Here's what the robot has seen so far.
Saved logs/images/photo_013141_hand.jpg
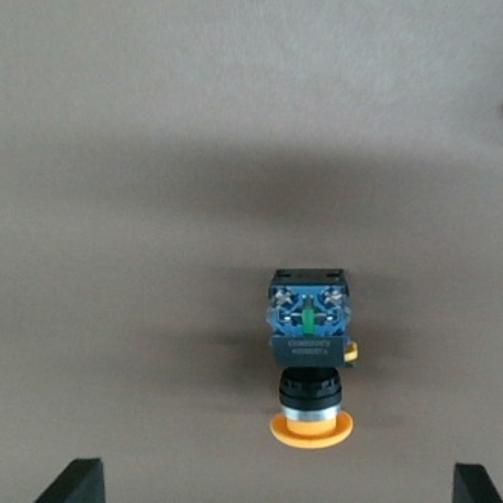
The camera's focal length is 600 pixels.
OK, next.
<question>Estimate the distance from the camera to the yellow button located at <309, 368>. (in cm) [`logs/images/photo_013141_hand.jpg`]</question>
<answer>27.4 centimeters.</answer>
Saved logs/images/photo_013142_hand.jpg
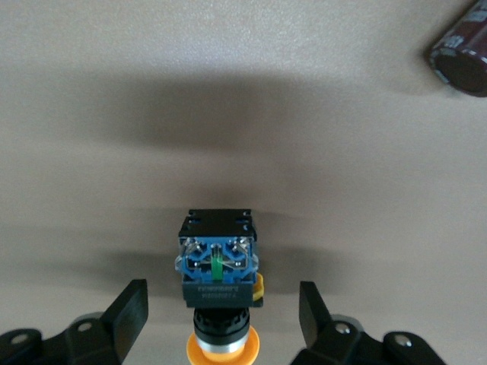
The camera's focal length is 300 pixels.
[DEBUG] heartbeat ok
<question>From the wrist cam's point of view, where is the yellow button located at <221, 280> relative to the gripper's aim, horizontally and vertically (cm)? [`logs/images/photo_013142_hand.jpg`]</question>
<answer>Left by 0.0 centimeters, up by 1.9 centimeters.</answer>
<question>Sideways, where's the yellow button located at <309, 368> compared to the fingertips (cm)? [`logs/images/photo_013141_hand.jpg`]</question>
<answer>Right by 0.5 centimeters.</answer>
